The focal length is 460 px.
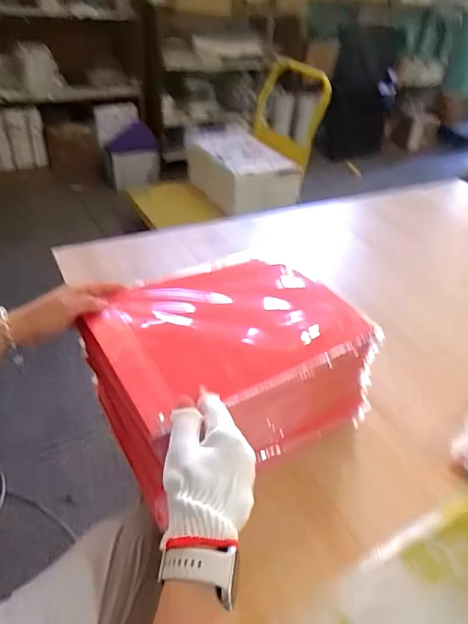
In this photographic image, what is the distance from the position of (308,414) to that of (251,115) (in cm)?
254.5

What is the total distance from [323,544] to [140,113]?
262.3 centimetres

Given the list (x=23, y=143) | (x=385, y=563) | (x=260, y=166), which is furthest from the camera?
(x=23, y=143)

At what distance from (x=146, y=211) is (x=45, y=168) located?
622 millimetres

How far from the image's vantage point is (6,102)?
7.619 ft

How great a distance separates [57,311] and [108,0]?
8.273 feet

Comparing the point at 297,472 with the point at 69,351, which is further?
the point at 69,351

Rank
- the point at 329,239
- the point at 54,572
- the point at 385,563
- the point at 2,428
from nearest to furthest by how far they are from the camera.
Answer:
the point at 385,563, the point at 54,572, the point at 329,239, the point at 2,428

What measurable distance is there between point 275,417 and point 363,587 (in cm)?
19.8

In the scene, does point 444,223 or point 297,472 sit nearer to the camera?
point 297,472

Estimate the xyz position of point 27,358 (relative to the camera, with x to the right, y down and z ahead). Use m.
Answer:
(-0.676, 0.153, 1.493)

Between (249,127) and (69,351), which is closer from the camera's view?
(69,351)

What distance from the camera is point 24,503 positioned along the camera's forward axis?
130.8 cm

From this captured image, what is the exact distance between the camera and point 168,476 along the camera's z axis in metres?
0.361

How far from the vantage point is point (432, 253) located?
1015 millimetres

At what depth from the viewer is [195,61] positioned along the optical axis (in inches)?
98.64

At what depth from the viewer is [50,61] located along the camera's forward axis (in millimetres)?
2421

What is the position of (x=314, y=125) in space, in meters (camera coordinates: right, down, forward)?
(0.436, -1.013, 2.477)

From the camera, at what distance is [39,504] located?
4.294 feet

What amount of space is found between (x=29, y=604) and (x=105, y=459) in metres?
0.916

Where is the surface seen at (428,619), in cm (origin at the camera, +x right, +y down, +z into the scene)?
(19.7, 31.2, 46.2)

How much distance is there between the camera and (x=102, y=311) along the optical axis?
1.702ft

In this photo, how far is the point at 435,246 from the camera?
102.8 cm
